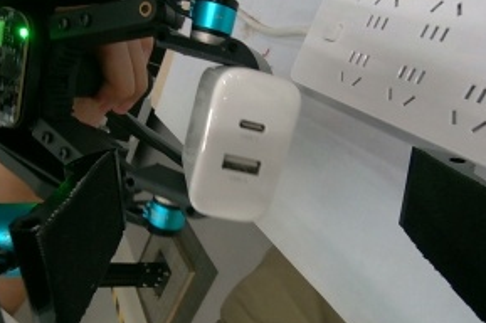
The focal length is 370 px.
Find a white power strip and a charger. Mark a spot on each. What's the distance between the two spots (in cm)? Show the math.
White power strip: pixel (441, 44), depth ≈ 20.0 cm
Charger: pixel (241, 140), depth ≈ 11.0 cm
Gap in the image plane ≈ 12.9 cm
Depth gap = 20.0 − 11.0 = 9.0 cm
Distance = √(gap in the image plane² + depth gap²) = √(12.9² + 9.0²) = 15.7 cm
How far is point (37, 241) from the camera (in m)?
0.061
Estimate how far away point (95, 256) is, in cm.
8.0
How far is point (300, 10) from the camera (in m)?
0.342
